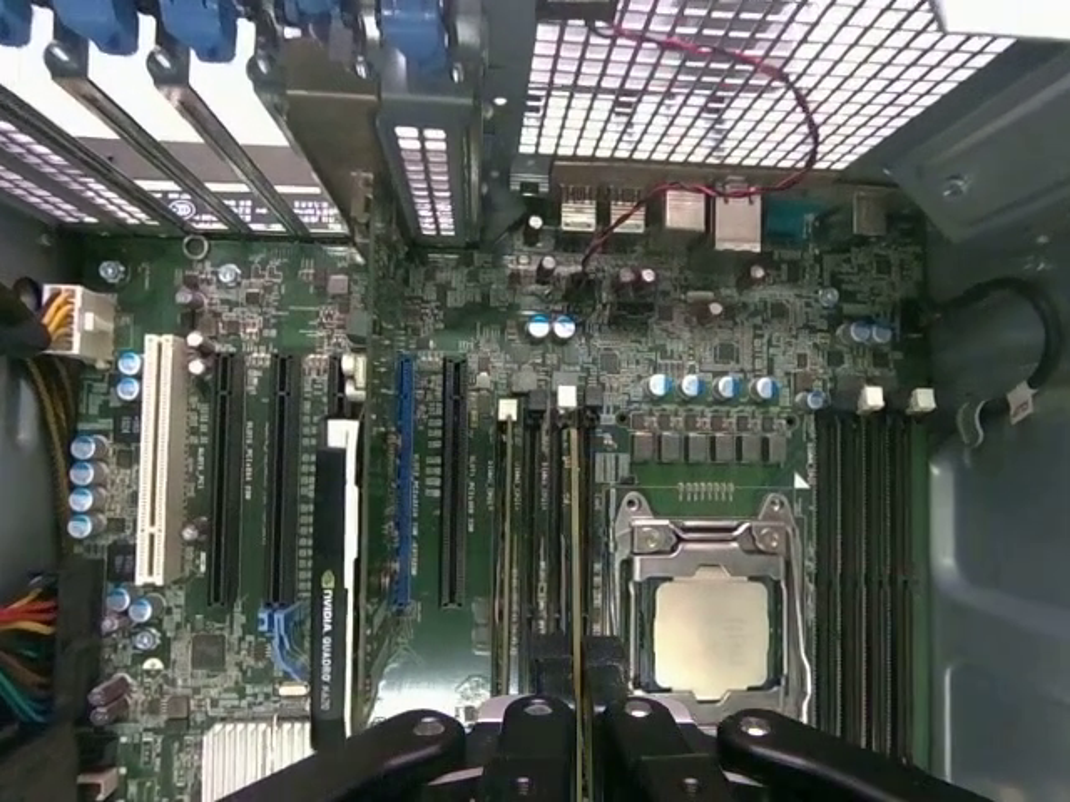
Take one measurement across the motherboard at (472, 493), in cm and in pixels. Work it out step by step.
True size ≈ 31.5 cm
Endpoints: (72, 520), (922, 464)
Size in the image = √((922 − 72)² + (520 − 464)²) = 852 px
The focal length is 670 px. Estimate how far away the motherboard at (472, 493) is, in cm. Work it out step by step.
Depth = focal length × true size / size in the image = 670 × 31.5 / 852 = 24.8 cm
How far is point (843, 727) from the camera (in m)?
0.251
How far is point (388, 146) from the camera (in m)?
0.161
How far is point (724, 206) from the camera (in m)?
0.228
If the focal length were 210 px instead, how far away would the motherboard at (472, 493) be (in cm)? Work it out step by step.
Depth = focal length × true size / size in the image = 210 × 31.5 / 852 = 7.8 cm
